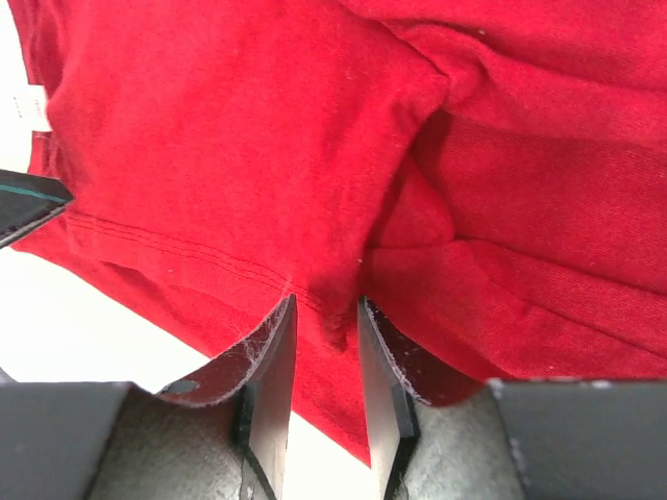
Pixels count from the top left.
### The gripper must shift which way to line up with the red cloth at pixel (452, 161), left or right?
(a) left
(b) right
(b) right

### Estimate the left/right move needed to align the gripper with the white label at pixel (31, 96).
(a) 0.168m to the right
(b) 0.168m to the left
(b) 0.168m to the left

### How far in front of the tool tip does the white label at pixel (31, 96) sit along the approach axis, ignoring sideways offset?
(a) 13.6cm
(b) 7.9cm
(a) 13.6cm

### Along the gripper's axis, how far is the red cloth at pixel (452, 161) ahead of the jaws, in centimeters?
2.4cm

